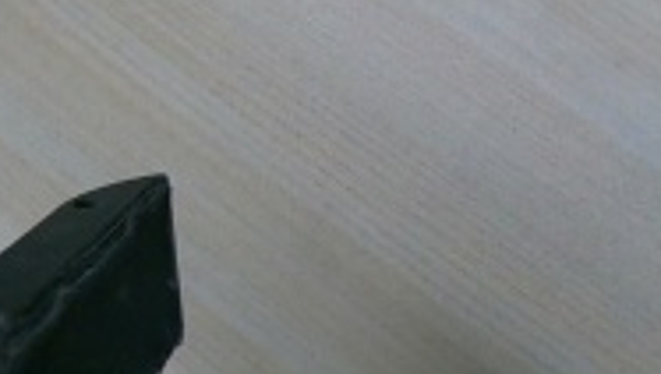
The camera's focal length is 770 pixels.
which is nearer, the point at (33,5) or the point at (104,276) The point at (104,276)
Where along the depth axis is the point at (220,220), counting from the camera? 16.7 centimetres
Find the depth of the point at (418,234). 16.2 centimetres
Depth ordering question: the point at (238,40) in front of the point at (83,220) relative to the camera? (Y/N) N
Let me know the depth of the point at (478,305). 15.6 centimetres
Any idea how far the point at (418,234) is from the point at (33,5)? 10.4 centimetres
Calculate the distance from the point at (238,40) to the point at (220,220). 4.2 centimetres
